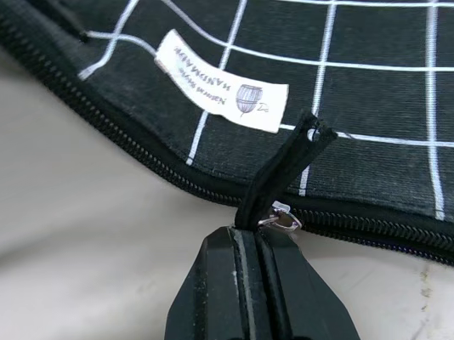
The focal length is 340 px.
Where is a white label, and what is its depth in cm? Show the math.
Location: (250, 103)
Edge pixels: (156, 54), (282, 115)
Size in pixels = √((282 - 156)² + (115 - 54)²) = 140 px
Real size ≈ 5.0 cm
Depth = focal length × real size / size in pixels = 340 × 5.0 / 140 = 12.1 cm
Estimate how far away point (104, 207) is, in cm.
11.5
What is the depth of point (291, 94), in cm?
12.1
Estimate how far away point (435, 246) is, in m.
0.105
